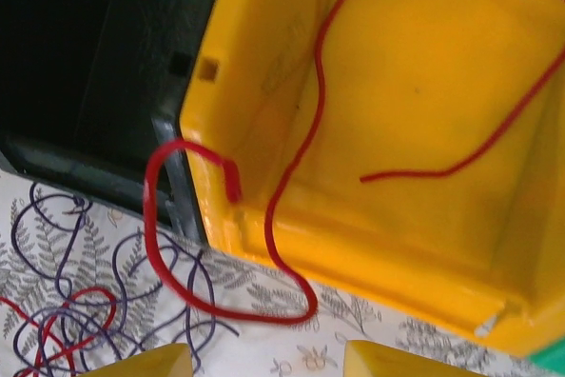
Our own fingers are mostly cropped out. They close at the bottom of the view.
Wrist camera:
Question: Would moving the gripper 60 mm in its pointing direction leave it still before the yellow bin @ x=413, y=104?
Answer: yes

Question: Identify whether the yellow bin @ x=413, y=104 is left or right of the gripper in the image.
Answer: I'd say right.

Question: quick one: wrist camera frame, up or down for the fingers to point at the yellow bin @ x=413, y=104
Answer: I'd say up.

